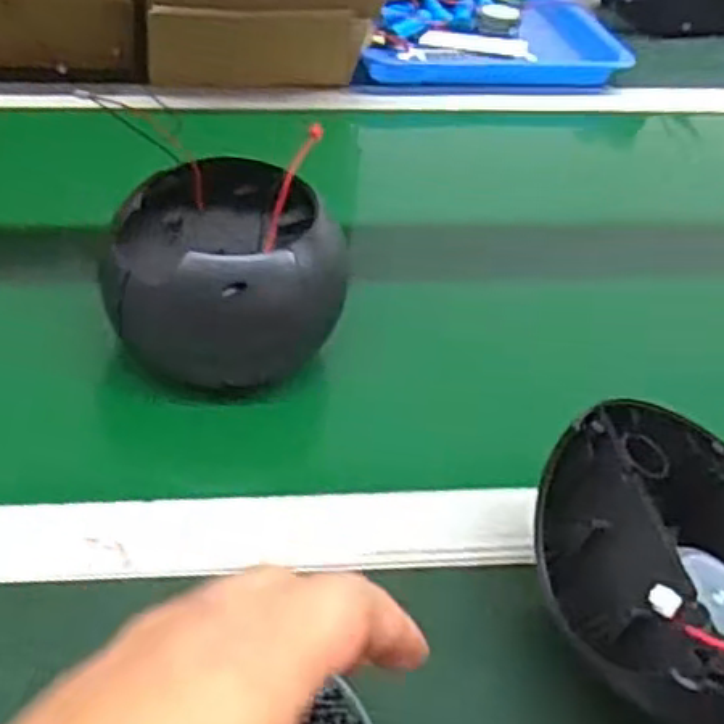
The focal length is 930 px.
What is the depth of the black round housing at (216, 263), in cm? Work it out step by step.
Endpoints: (99, 274), (348, 274)
Actual size: about 13.1 cm
Size in the image = 348 - 99 = 249 px
Distance = focal length * actual size / size in the image = 930 * 13.1 / 249 = 48.9 cm
